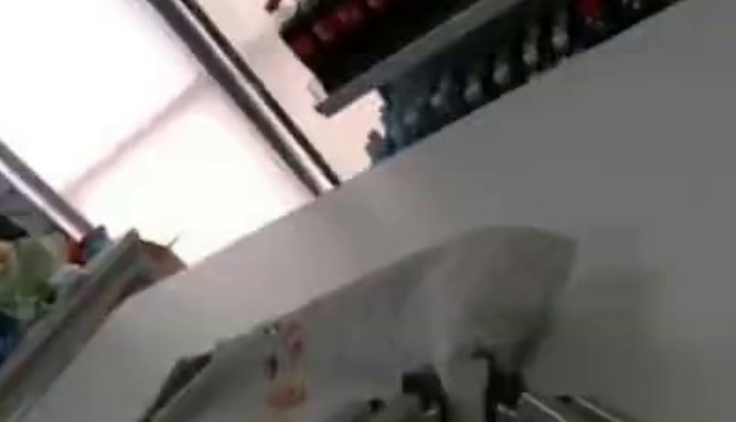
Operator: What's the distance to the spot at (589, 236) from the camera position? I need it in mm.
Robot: 276
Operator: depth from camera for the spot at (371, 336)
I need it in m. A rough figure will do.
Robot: 0.27
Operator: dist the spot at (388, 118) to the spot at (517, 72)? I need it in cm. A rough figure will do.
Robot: 44
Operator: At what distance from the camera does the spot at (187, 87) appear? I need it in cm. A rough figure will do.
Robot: 240
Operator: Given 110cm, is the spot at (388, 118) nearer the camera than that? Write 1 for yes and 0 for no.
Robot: 0
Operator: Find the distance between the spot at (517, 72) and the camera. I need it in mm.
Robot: 1273
